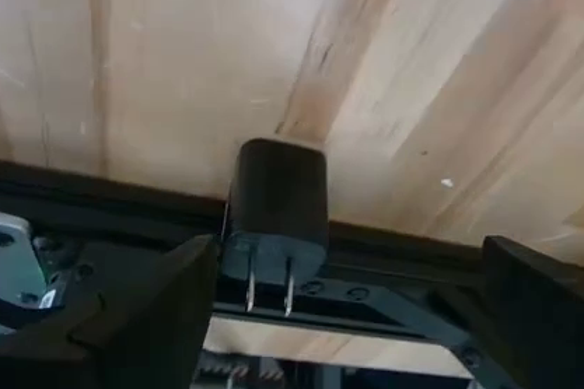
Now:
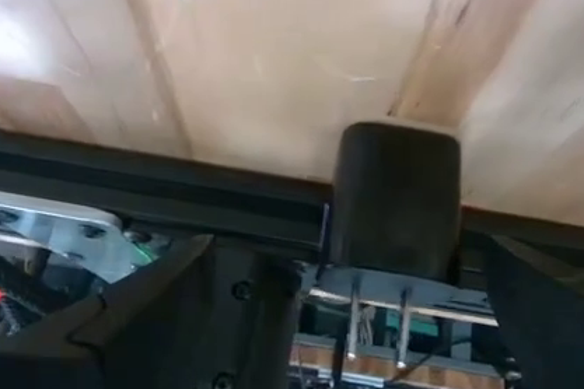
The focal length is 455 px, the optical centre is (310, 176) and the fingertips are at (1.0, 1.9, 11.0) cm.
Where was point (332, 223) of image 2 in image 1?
[232, 216]
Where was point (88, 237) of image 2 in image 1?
out of view
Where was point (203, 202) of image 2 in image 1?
[112, 212]
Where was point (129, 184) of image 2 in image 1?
[42, 193]
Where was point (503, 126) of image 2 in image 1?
[353, 143]
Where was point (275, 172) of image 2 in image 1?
[177, 188]
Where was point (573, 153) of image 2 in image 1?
[399, 166]
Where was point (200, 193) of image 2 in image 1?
[110, 204]
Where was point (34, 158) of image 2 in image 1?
out of view
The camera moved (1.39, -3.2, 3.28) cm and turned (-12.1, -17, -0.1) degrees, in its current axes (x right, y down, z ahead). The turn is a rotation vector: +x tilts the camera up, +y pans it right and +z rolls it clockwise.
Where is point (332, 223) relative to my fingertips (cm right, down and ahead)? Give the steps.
Same point in image 1: (232, 216)
Lens distortion: small
With the camera's turn undone = (232, 216) rotated by (12.1, 17, 0.1) degrees = (369, 119)
Parallax in y = 119 − 223 = -104 px
Pixels from centre = 119 − 176 = -57 px
Depth = (focal length × move down − pixels from centre × move ahead) ÷ parallax = (455 × (-3.2) − (-57) × 3.28) ÷ (-104) = (-1456 − (-186.96)) ÷ (-104) = -1269.04 ÷ (-104) = 12.2 cm
Right of the camera = (x − centre x) × depth ÷ focal length = (332 − 310) × 12.2 ÷ 455 = 0.6 cm
Down from the camera = (y − centre y) × depth ÷ focal length = (223 − 176) × 12.2 ÷ 455 = 1.3 cm
Offset = (right, down, depth) − fingertips = (0.6, 1.3, 12.2) − (1.0, 1.9, 11.0) = (-0.4, -0.6, 1.2) cm
Would closing now pinch that exact spot? maybe
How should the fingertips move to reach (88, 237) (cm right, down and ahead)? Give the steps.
Same point in image 1: out of view, so can't triangulate
Depth by eye ≈ 15.7 cm
Right of the camera = (x − centre x) × depth ÷ focal length = (88 − 310) × 15.7 ÷ 455 = -7.7 cm
Down from the camera = (y − centre y) × depth ÷ focal length = (237 − 176) × 15.7 ÷ 455 = 2.1 cm
Offset = (right, down, depth) − fingertips = (-7.7, 2.1, 15.7) − (1.0, 1.9, 11.0) = (-8.7, 0.2, 4.7) cm
Would closing now pinch that exact spot? no
